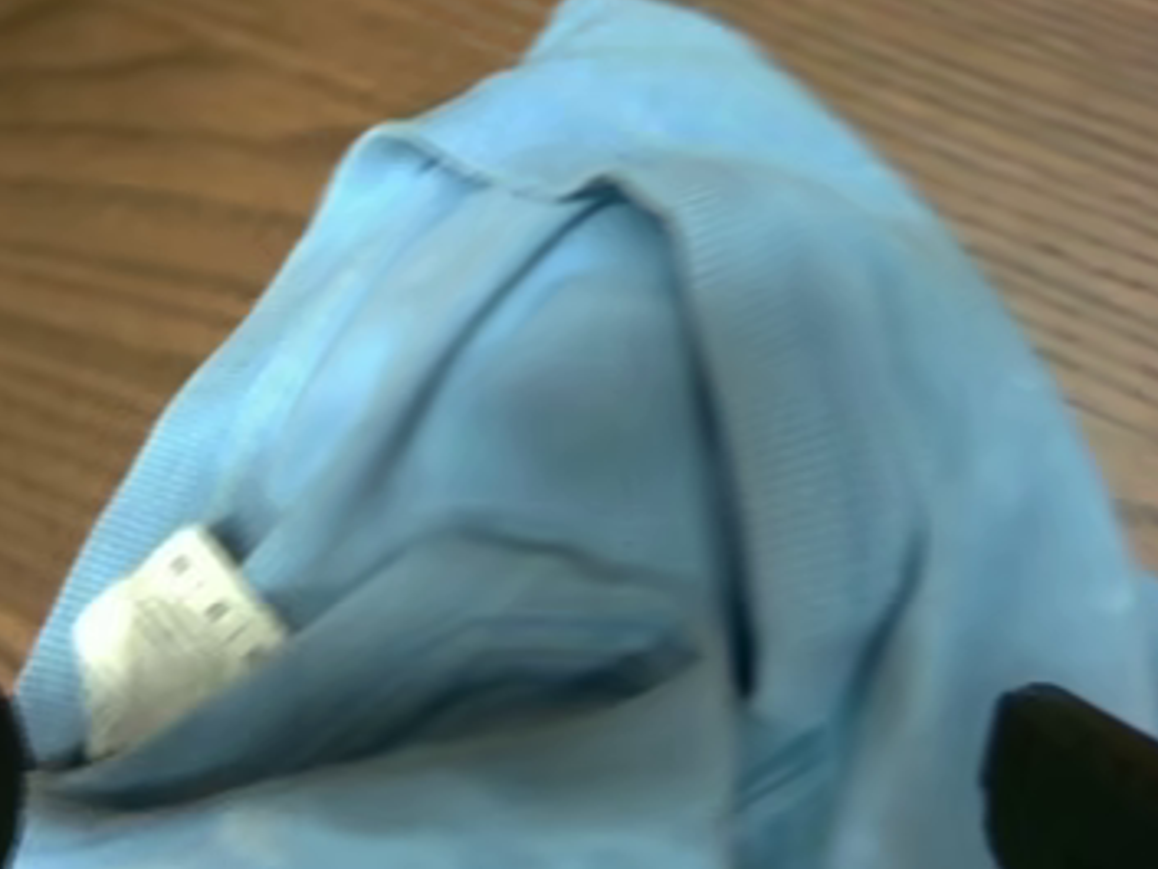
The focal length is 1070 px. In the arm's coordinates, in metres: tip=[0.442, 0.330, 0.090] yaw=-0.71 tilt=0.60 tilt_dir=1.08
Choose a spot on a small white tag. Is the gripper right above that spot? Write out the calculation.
Small white tag: pixel (178, 627)
Spot straight below the gripper: (564, 654)
Offset right in the image ~ -0.057 m
Offset up in the image ~ 0.004 m
Image right, in the arm's axes = (cos(yaw), sin(yaw)) = (cos(-0.71), sin(-0.71)) = (0.758, -0.652)
Image up, in the arm's axes = (-sin(yaw), cos(yaw)) = (0.652, 0.758)
Move = offset right * image right + offset up * image up = -0.057 * (0.758, -0.652) + 0.004 * (0.652, 0.758) = (-0.041, 0.040) m
Target = tip + move = (0.442, 0.330) + (-0.041, 0.040) = (0.401, 0.370) m
Distance to move = sqrt((-0.041)**2 + 0.040**2) = 0.057 m
Lined up (within 0.02 m)? 0.057 >= 0.02, so no
